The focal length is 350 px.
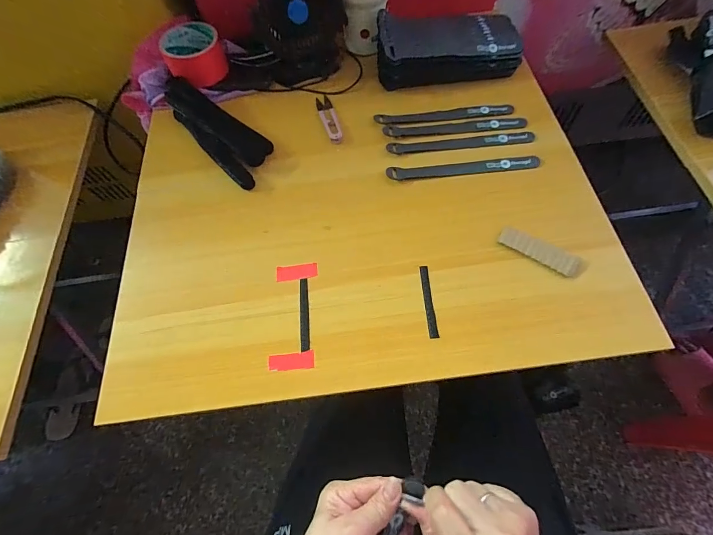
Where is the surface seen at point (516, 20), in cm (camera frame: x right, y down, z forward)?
(28.2, -43.7, 61.7)

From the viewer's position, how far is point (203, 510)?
31.82 inches

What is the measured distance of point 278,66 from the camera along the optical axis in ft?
1.822

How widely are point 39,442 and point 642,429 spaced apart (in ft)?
4.869

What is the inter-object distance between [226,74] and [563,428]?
1018 millimetres

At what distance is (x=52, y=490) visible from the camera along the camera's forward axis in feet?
2.795

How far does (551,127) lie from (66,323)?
99.9 centimetres

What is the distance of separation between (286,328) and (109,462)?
0.843 m

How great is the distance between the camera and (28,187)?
59.2cm

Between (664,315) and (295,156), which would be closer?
(295,156)

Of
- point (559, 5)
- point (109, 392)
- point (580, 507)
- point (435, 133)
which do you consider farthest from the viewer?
point (580, 507)

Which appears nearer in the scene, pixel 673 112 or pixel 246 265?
pixel 246 265

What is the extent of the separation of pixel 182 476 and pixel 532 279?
907 millimetres

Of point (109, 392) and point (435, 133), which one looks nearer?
point (109, 392)

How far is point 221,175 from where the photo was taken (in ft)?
1.569

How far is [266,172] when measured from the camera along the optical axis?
482mm

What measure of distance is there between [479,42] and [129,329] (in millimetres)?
602

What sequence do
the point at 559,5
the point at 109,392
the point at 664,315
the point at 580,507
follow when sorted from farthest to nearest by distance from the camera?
the point at 664,315, the point at 580,507, the point at 559,5, the point at 109,392

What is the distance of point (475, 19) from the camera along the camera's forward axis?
522mm

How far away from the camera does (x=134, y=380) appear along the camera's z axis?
1.259ft

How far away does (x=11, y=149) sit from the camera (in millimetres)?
586

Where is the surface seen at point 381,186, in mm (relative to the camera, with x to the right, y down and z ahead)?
(32, -107, 457)

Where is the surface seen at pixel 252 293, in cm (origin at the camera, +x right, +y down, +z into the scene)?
(-12.6, 3.2, 42.4)
